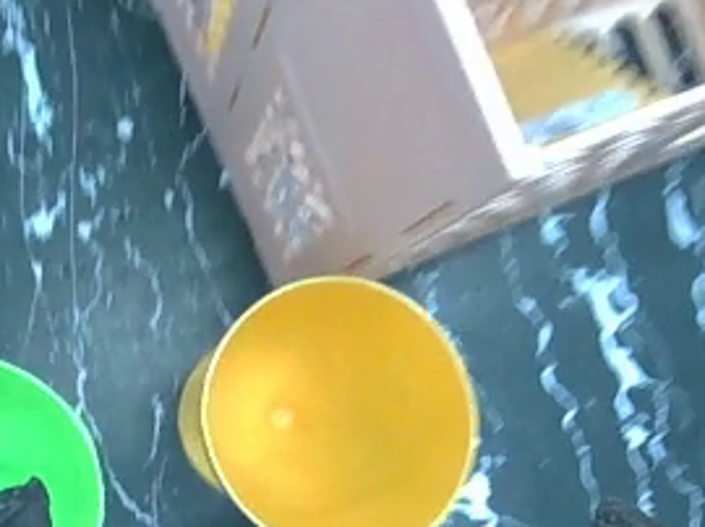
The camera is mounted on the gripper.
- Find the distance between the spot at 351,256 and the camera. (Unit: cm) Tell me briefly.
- Estimated at 32.5 cm.
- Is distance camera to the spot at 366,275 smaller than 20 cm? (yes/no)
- No.
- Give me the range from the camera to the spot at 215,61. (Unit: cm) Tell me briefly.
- That's 40.1 cm.
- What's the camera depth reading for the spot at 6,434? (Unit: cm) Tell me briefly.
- Depth: 29.1 cm.
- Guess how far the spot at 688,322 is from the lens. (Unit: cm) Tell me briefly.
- 50.8 cm from the camera.
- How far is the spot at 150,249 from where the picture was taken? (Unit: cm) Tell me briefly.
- Maybe 45.3 cm.
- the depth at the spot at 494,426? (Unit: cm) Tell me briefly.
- Close to 47.8 cm.
